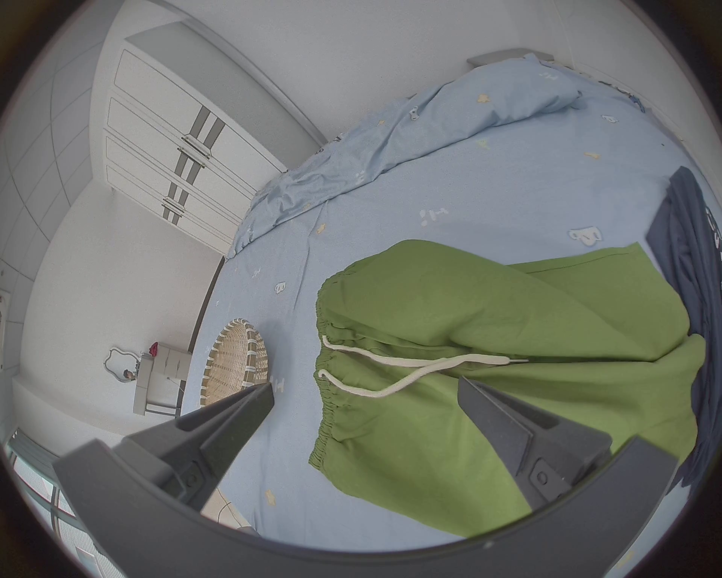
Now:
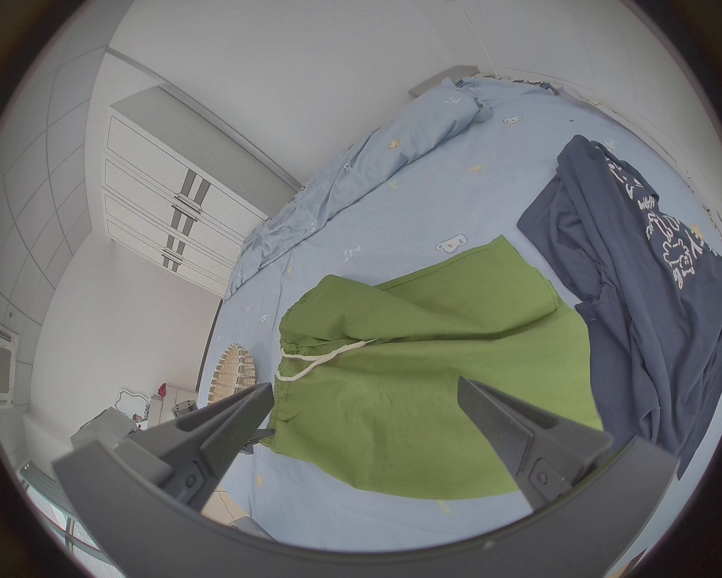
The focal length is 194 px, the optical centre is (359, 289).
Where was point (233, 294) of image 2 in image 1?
[238, 253]
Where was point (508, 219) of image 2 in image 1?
[638, 227]
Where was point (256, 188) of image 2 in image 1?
[277, 136]
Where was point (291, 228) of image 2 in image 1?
[326, 178]
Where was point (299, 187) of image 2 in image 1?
[326, 141]
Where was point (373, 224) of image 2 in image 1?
[463, 184]
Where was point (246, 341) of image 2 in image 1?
[254, 315]
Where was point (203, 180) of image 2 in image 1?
[217, 119]
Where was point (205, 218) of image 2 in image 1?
[213, 164]
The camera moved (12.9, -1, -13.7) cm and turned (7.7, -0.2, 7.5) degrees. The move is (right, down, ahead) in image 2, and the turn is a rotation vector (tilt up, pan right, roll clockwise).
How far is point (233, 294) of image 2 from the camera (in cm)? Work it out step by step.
In image 1: (238, 253)
Lens distortion: too large to triangulate
Estimated depth ~ 108.8 cm
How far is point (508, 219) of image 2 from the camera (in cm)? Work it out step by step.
In image 1: (638, 227)
Lens distortion: too large to triangulate
Estimated depth ~ 24.5 cm
